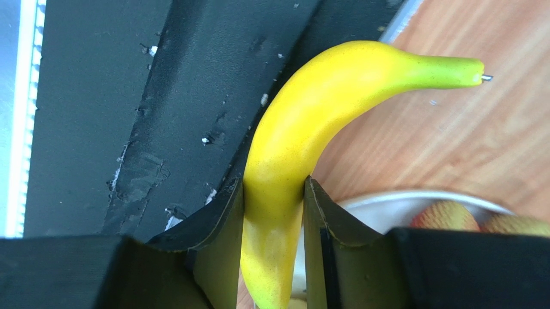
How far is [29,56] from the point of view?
0.482 ft

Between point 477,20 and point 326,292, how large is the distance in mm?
138

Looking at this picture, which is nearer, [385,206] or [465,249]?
[465,249]

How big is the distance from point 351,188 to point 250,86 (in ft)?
0.289

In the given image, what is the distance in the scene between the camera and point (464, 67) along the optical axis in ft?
0.362

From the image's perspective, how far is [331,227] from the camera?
83 mm

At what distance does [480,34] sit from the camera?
0.423ft

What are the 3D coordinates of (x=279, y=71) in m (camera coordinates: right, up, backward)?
(0.004, 0.043, -0.145)

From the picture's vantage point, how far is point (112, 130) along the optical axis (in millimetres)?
163

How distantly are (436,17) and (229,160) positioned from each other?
131 mm

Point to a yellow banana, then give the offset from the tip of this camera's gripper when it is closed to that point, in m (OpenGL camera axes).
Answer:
[303,128], offset (0.015, 0.028, 0.025)

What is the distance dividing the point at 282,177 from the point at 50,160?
6.06 inches

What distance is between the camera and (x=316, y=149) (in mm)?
131

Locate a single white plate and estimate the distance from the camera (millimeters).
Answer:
[400, 198], 163 millimeters

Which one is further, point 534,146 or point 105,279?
point 534,146

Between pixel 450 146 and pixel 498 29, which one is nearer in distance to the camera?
pixel 498 29

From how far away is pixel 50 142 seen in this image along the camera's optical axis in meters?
0.170

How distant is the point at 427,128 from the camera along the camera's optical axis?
152 mm

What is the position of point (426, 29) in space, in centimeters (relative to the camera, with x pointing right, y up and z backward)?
(7.4, 5.9, -13.0)
